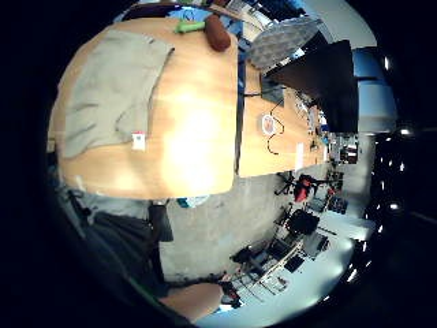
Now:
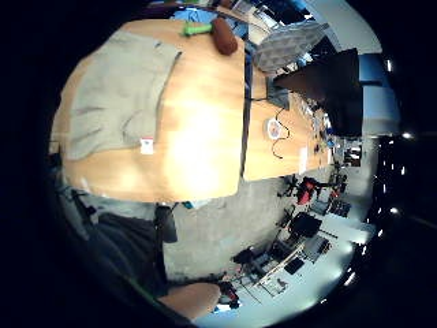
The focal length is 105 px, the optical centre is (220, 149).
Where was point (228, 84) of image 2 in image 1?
[220, 79]
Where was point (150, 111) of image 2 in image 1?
[143, 106]
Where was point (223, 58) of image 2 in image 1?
[215, 54]
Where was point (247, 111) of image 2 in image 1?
[241, 107]
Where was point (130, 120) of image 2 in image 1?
[123, 116]
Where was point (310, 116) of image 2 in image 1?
[305, 113]
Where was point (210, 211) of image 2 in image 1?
[208, 210]
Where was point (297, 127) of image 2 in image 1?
[291, 123]
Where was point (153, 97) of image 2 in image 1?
[145, 93]
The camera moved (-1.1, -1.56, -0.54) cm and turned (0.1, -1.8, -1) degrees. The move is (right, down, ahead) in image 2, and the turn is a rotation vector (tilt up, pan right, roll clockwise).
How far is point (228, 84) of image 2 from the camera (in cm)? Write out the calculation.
Same point in image 1: (220, 79)
Lens distortion: too large to triangulate
Estimated depth ≈ 35.6 cm
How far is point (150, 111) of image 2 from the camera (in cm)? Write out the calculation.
Same point in image 1: (143, 106)
Lens distortion: too large to triangulate
Estimated depth ≈ 25.5 cm
